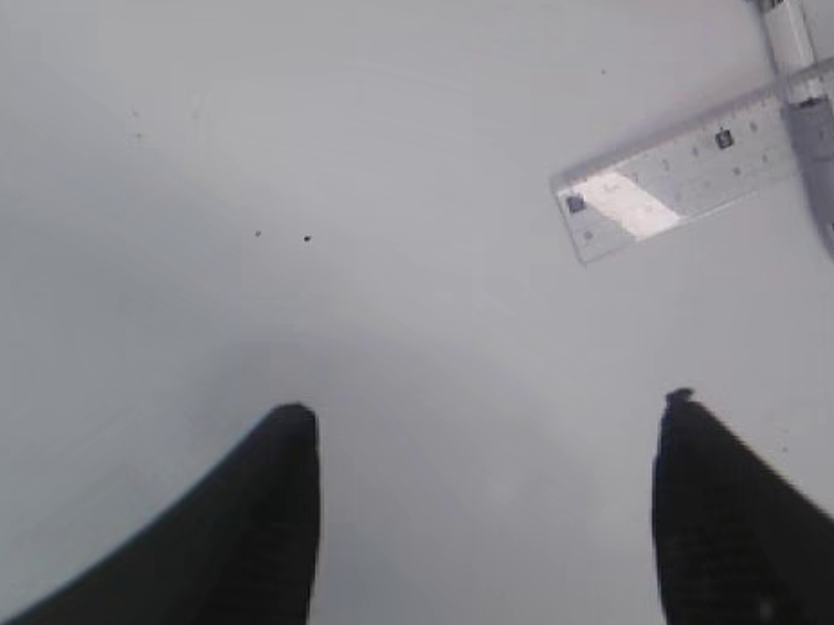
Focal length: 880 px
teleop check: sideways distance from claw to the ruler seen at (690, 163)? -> right 6.0 cm
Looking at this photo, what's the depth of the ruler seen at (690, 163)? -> roughly 25.4 cm
